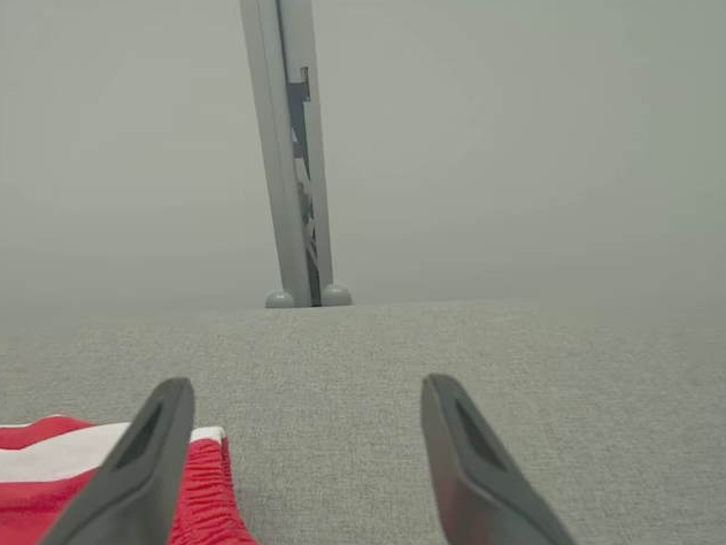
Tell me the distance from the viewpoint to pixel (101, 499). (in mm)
~69 millimeters

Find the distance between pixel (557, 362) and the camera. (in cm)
~35.1 centimeters

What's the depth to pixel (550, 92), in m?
~0.646 meters

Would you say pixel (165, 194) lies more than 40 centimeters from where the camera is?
yes

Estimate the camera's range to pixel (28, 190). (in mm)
~675 millimeters

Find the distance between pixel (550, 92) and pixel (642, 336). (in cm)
~35.0 centimeters

